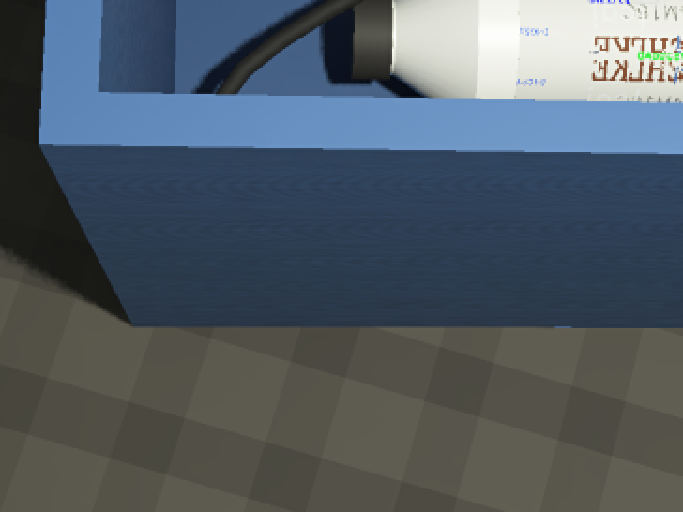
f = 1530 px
Estimate depth: the surface at 406,164. (Unit: centimeters) Use a full sentence.
Measured from the camera, the surface at 406,164 is 33.5 cm away.

More than 20 cm between the camera and the bottle located at 563,29?
Yes

Does the surface at 128,57 lie beyond 19 cm of the camera?
Yes

What is the distance between the camera and the surface at 590,105 in centimeters? Use a full sentence.
The estimated depth of the surface at 590,105 from the camera is 32.8 cm.

Distance of the surface at 376,59 from the lens in centimeters? Use a full sentence.
In camera coordinates, the surface at 376,59 has a depth of 51.5 cm.

Estimate how far from the lens the surface at 672,29 is. (Unit: centimeters) Use a full sentence.
The surface at 672,29 is at a depth of 50.0 cm.

What's the spatial distance between the surface at 60,421 and the surface at 265,21 in centimeters? Use a full sentence.
The distance separating the surface at 60,421 and the surface at 265,21 is roughly 15.9 cm.

